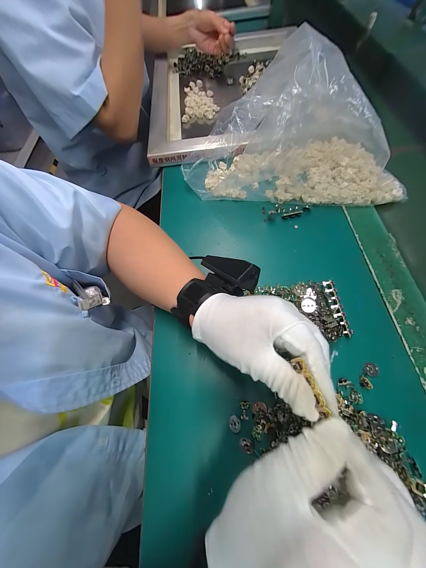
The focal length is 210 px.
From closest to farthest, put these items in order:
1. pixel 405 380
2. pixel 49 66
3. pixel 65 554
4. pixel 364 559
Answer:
pixel 364 559
pixel 65 554
pixel 405 380
pixel 49 66

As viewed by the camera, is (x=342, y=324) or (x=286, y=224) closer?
(x=342, y=324)

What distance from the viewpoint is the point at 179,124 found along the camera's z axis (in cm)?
47.9

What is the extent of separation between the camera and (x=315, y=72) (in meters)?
0.24

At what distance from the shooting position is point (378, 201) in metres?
0.34

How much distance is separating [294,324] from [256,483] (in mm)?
100

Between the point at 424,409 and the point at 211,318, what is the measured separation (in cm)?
24.9

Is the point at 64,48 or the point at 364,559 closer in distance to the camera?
the point at 364,559

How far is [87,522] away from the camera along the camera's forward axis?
17.6cm

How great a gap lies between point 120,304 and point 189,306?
0.31m

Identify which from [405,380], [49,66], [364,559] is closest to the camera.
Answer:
[364,559]

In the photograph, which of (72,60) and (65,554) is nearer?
(65,554)

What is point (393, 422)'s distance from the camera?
0.20 meters

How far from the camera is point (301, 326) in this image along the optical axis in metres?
0.15

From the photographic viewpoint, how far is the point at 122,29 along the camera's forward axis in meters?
0.40

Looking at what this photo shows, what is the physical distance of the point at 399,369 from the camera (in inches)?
9.27

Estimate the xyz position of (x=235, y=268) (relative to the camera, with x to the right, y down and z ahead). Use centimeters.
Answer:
(2.5, -1.6, 22.1)

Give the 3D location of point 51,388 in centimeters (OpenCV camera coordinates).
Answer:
(-13.3, 8.5, 17.0)

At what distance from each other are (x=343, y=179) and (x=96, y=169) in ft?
1.83

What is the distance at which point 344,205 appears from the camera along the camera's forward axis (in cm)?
34.0

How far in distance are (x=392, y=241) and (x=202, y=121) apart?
0.47 meters

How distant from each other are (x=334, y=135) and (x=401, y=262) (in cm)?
27.2

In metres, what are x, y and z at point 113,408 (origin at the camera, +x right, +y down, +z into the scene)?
(-0.120, 0.151, 0.249)
